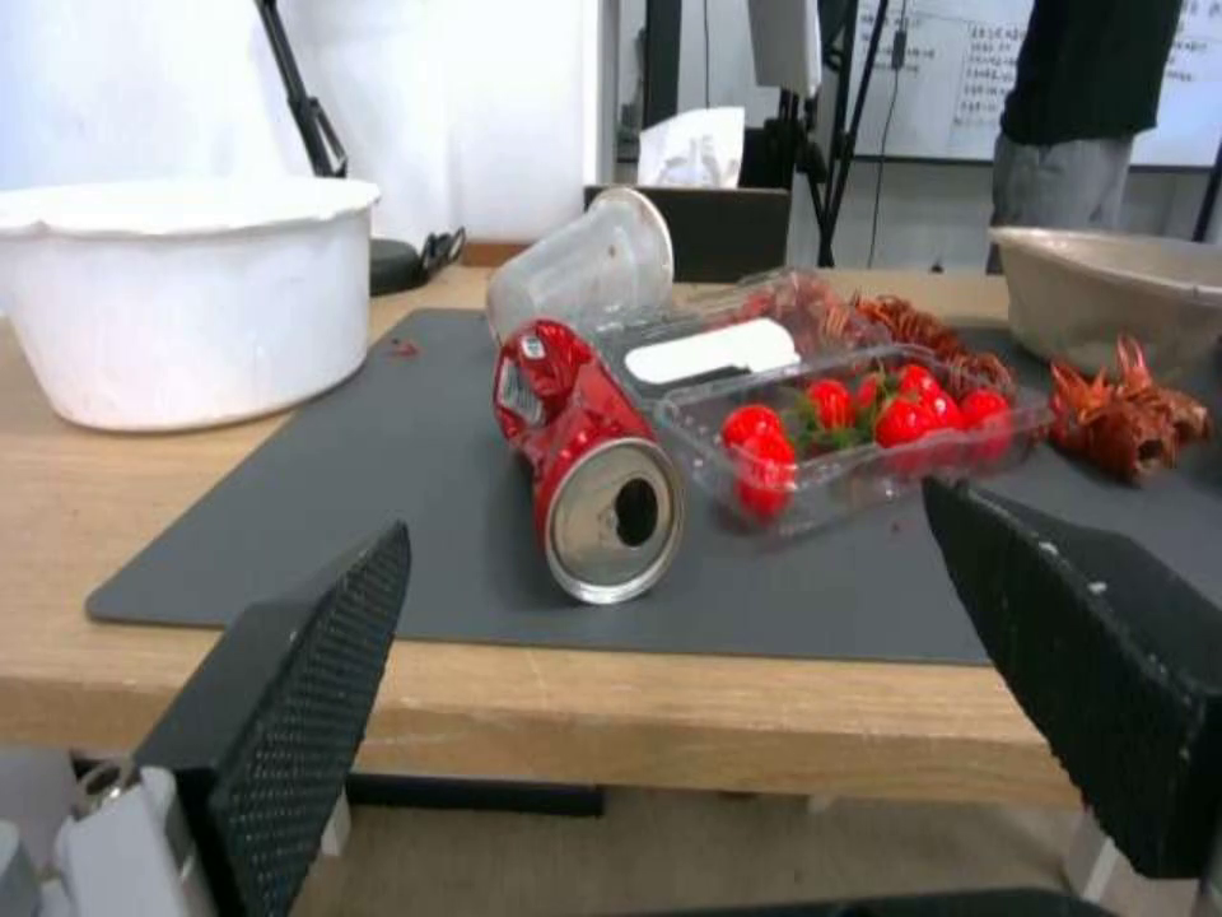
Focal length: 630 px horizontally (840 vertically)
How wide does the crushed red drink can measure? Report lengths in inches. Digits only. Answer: 1.8
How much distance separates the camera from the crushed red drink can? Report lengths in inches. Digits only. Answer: 8.9
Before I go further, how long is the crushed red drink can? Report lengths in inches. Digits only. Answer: 5.2
